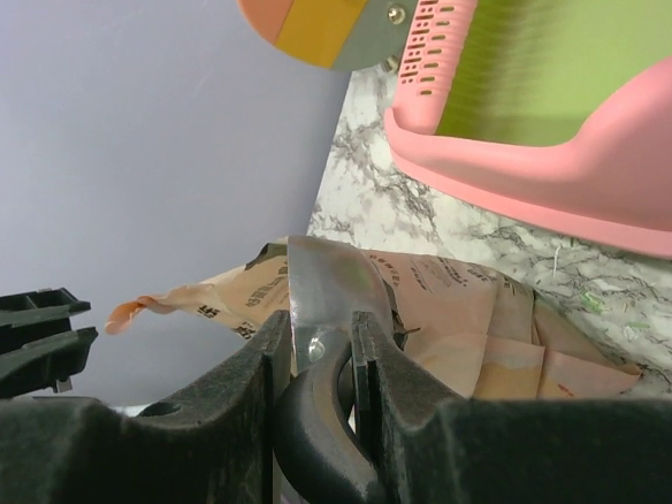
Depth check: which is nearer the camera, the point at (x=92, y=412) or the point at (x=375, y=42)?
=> point at (x=92, y=412)
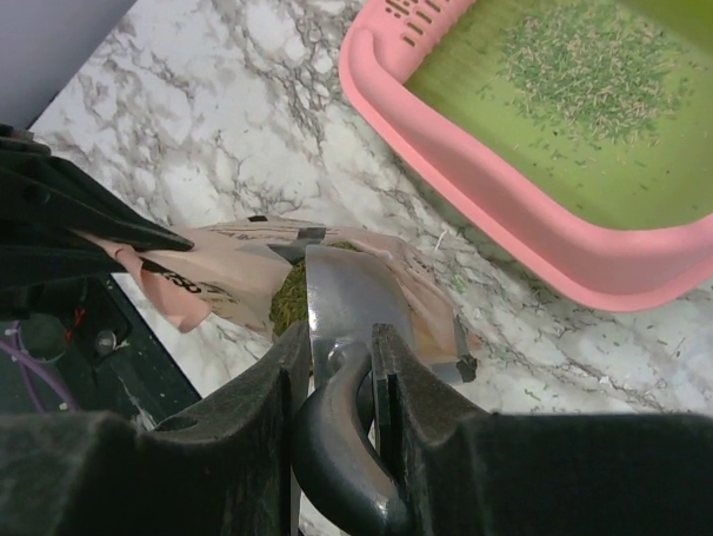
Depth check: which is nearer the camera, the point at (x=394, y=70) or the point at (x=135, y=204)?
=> point at (x=394, y=70)
